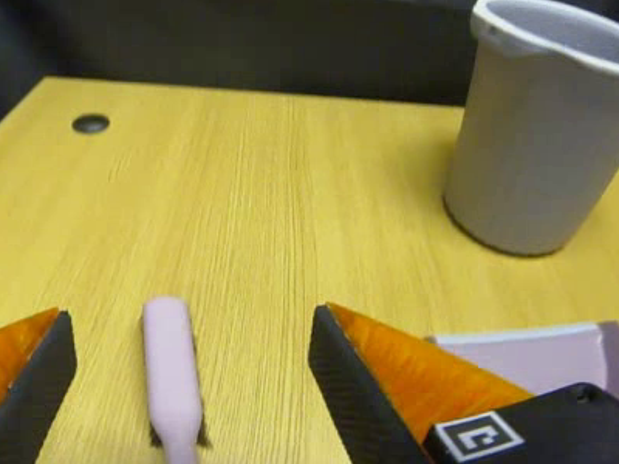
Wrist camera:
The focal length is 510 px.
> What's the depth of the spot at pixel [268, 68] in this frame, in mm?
Approximately 689 mm.
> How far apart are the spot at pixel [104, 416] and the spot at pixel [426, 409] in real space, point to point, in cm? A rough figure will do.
Around 28 cm, point to point.
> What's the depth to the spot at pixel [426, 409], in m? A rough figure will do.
That's 0.11 m.
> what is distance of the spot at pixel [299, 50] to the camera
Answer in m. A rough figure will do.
Approximately 0.67 m.
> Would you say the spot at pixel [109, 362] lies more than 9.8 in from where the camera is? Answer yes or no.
Yes
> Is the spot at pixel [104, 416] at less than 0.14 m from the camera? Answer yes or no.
No
